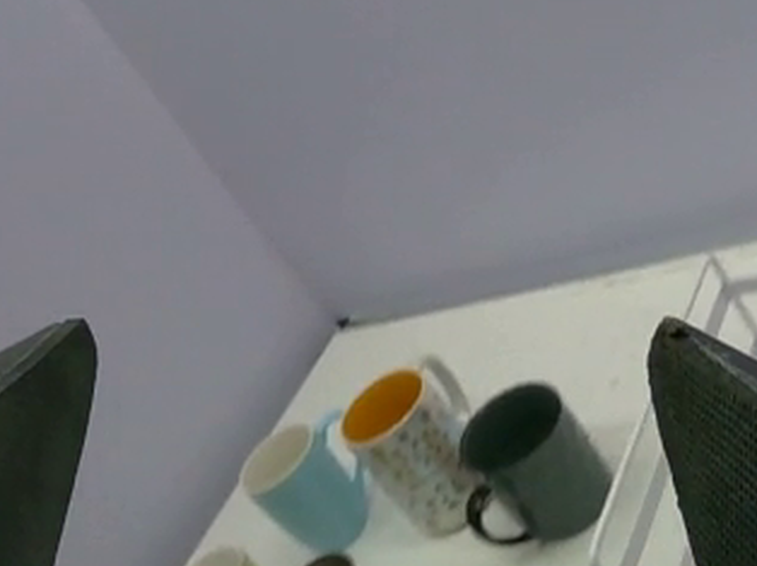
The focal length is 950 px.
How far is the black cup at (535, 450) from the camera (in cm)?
70.2
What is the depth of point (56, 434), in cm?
13.1
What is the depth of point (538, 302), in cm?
100.3
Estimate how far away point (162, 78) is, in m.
1.150
